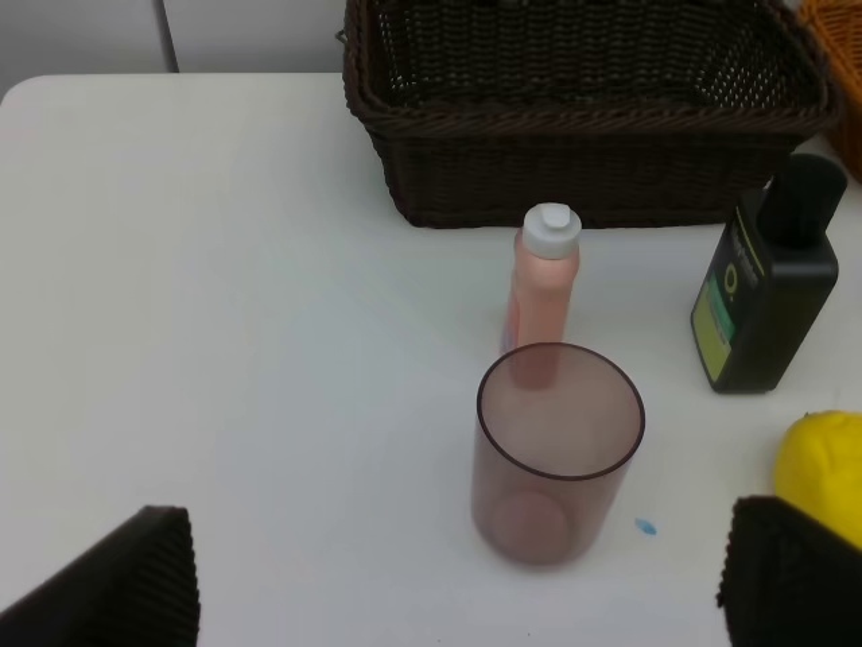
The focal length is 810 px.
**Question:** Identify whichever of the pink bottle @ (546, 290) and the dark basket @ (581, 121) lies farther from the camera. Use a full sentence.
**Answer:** Given the pink bottle @ (546, 290) and the dark basket @ (581, 121), the farther one from the lens is the dark basket.

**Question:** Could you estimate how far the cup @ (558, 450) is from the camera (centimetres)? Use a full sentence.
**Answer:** The camera is separated from the cup @ (558, 450) by 37.3 cm.

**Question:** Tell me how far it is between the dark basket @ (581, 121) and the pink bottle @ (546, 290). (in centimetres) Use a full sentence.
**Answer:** The distance separating the dark basket @ (581, 121) and the pink bottle @ (546, 290) is roughly 12.8 cm.

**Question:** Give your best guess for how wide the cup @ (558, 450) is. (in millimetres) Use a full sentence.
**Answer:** The cup @ (558, 450) is approximately 65 mm in width.

